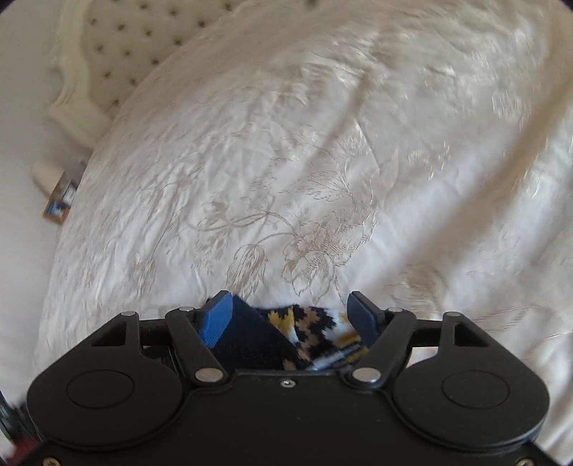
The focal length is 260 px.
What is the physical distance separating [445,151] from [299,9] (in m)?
0.71

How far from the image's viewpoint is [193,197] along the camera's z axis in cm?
34.2

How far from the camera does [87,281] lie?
0.45 metres

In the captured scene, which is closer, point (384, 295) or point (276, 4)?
point (384, 295)

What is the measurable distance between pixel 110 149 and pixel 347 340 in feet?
3.66

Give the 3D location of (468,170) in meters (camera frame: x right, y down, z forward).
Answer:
(0.134, -0.048, 0.165)

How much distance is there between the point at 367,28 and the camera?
352 millimetres

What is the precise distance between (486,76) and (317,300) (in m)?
0.28

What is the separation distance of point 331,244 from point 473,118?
0.17 metres

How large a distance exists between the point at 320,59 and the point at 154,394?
457mm

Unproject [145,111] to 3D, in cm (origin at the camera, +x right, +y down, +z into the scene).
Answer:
(-53.9, -46.1, 82.2)

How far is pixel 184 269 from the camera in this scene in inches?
11.11

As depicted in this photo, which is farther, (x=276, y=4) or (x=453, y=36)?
(x=276, y=4)

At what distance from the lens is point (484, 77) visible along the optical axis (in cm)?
18.6

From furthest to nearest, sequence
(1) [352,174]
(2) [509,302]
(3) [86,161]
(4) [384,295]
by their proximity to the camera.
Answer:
(3) [86,161] → (1) [352,174] → (4) [384,295] → (2) [509,302]

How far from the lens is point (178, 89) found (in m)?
0.73

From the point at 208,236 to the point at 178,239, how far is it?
0.183ft

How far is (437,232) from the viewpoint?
0.16m

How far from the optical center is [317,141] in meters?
0.27

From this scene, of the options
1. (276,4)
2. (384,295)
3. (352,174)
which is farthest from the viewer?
(276,4)

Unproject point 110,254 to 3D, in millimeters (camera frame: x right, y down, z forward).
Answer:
(-346, 38, 433)

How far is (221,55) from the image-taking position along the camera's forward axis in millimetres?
678

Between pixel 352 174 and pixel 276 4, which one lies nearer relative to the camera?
pixel 352 174
